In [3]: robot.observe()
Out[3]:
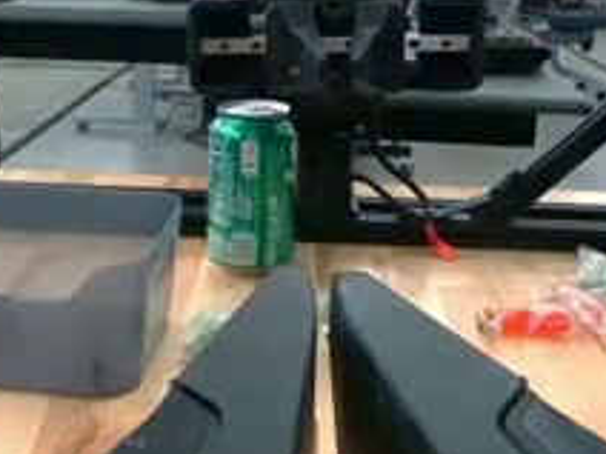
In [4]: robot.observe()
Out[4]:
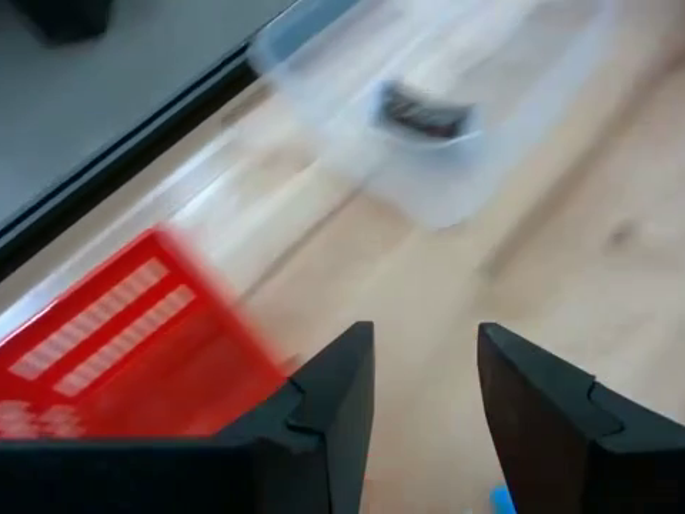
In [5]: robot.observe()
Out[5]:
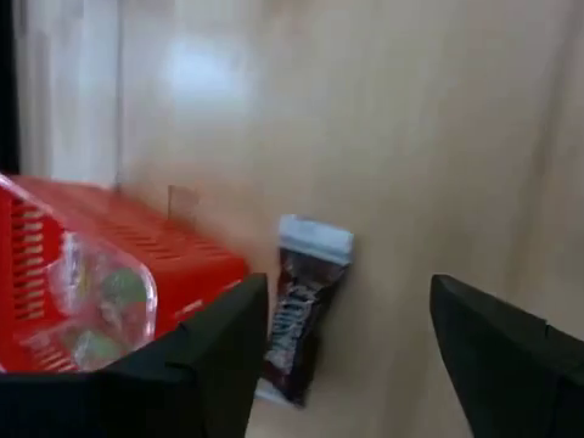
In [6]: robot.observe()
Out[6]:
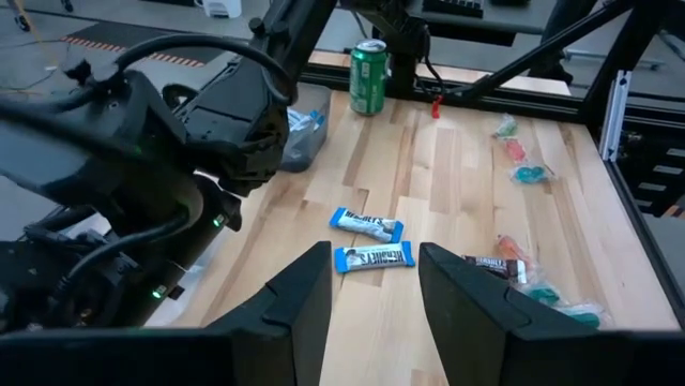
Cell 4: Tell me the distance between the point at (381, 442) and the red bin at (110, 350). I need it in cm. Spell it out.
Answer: fifteen centimetres
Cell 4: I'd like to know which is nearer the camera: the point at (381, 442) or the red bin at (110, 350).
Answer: the point at (381, 442)
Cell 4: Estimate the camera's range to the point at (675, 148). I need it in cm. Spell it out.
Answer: twenty-six centimetres
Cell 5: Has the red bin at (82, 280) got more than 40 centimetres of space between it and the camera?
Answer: nope
